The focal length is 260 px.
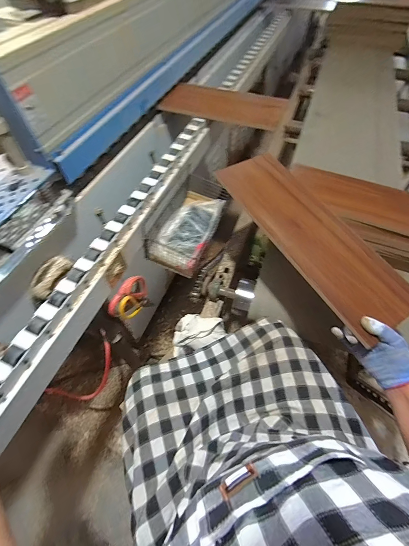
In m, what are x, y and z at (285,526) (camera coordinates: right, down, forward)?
(0.069, 0.217, 0.223)

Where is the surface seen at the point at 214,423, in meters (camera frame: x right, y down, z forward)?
(0.021, 0.314, 0.542)

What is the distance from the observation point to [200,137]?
0.754 metres

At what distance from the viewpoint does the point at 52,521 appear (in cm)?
94.9

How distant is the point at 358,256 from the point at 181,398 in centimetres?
47.7

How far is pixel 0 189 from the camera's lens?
485mm

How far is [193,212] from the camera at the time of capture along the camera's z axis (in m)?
0.738

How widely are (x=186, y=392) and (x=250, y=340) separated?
0.636 ft

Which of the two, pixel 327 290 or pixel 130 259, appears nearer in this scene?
pixel 327 290

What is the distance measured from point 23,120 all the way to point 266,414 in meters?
0.708

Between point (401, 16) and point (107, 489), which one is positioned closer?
point (107, 489)

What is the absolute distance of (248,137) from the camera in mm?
1957

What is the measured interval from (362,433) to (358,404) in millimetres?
860

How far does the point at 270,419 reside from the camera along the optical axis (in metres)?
0.521

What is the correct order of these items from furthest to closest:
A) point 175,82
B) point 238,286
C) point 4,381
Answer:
point 175,82, point 238,286, point 4,381

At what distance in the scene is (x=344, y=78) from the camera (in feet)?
4.673

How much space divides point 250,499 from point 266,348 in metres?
0.362

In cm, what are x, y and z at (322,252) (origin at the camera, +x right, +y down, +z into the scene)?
(23.7, -4.1, 52.0)

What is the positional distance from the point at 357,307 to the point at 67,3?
0.761 m

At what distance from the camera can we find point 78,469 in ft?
3.408

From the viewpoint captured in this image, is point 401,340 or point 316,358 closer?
point 401,340

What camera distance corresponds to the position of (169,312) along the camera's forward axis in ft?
4.662

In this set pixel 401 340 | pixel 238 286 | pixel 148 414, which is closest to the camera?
pixel 401 340
